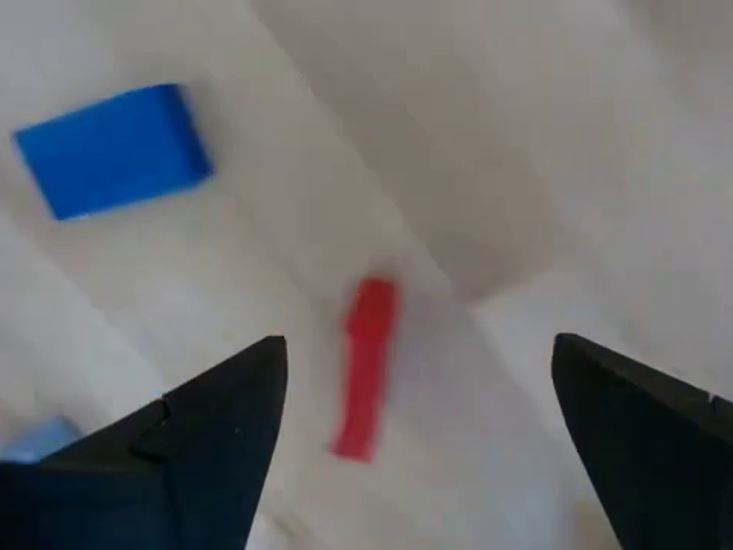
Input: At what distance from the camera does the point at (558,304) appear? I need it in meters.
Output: roughly 0.183 m
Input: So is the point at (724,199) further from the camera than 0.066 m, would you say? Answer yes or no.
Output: yes
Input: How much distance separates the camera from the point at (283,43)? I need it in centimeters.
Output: roughly 16.4 cm
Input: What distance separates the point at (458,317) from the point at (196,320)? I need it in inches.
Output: roughly 4.4 in
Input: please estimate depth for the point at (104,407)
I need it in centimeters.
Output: roughly 25.2 cm
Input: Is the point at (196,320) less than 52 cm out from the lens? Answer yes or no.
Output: yes
